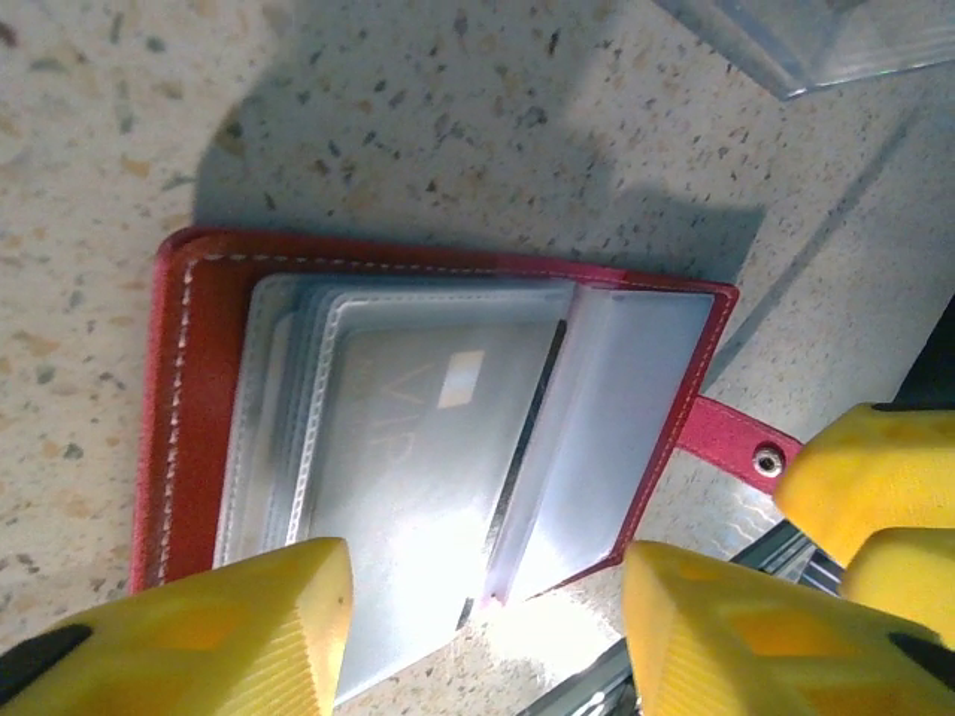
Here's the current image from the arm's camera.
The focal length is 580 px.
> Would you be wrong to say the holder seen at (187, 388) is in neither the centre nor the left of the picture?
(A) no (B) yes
B
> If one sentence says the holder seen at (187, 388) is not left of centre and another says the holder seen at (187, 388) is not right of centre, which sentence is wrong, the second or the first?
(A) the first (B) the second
A
